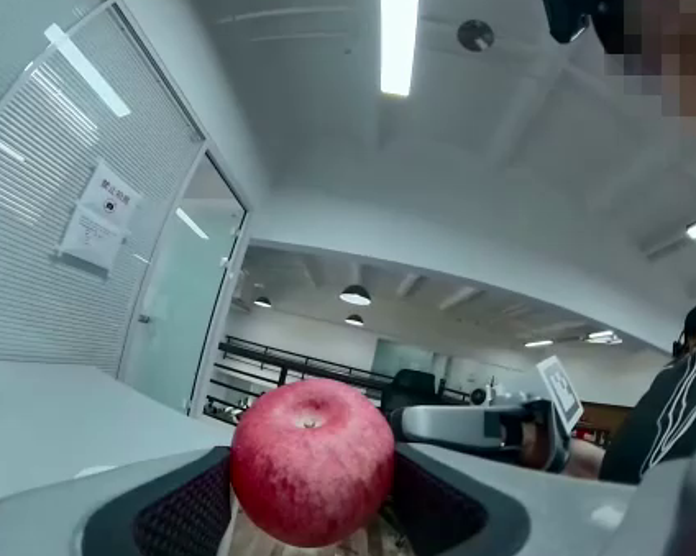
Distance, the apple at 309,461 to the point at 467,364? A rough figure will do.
about 20 feet
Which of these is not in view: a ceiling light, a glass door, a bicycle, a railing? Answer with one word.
Bicycle
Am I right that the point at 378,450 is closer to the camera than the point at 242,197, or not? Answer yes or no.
yes
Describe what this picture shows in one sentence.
A red fruit sits between the dark pads of a gripper in a bright indoor space with a glass door on the left, ceiling lights above and part of a person at the right.
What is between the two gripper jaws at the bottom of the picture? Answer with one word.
Apple
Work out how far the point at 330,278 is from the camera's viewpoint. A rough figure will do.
about 18 feet
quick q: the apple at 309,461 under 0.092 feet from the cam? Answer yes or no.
no
